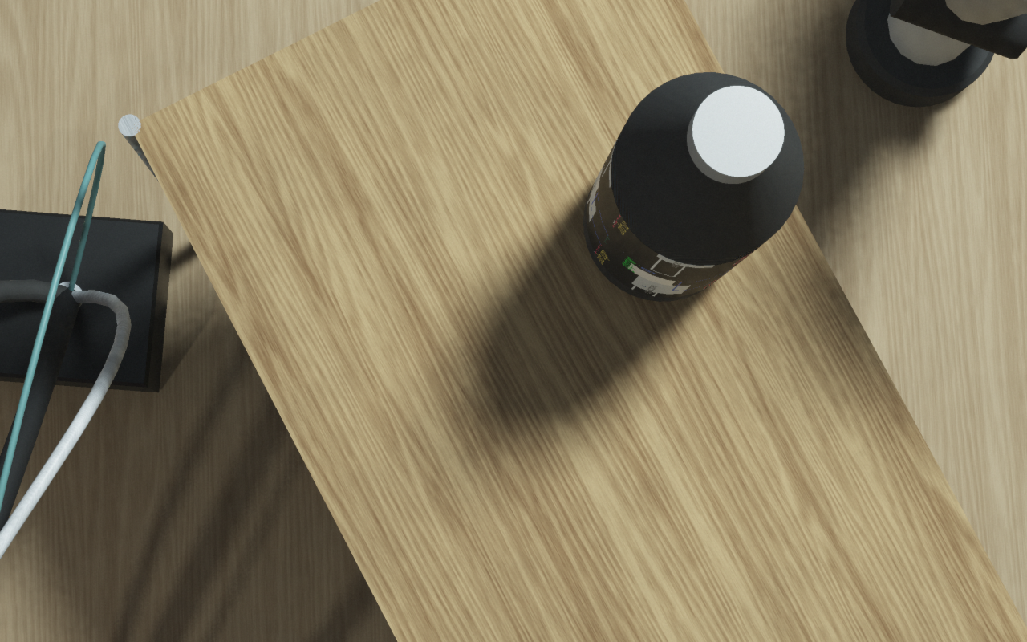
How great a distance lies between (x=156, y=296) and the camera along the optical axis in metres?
1.037

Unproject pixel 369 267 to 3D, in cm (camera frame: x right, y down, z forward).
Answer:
(-6.1, -2.2, 77.8)

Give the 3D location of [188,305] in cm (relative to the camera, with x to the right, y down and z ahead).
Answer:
(-19.1, -0.9, 108.3)

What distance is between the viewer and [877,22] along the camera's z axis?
42.79 inches

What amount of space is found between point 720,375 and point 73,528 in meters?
0.456

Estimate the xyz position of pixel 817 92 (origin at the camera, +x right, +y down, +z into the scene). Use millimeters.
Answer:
(184, -138, 1117)

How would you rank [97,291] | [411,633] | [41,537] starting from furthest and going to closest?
[41,537] > [97,291] > [411,633]

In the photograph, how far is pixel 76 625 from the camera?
106.1 centimetres

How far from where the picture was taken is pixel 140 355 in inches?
40.59

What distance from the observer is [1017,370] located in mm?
1105

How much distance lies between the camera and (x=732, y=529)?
77.4cm

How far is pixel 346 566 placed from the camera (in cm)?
107.2

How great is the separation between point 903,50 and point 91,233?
0.480 m

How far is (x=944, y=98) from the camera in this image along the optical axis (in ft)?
3.609

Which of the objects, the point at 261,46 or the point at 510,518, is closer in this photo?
the point at 510,518

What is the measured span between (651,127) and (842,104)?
0.504 metres

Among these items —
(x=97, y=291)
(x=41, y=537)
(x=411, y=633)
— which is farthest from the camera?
(x=41, y=537)

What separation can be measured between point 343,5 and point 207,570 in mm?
345

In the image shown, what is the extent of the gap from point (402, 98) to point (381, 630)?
1.297 ft

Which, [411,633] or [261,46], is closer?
[411,633]

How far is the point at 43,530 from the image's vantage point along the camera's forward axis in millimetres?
1065

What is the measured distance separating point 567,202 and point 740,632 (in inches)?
7.66
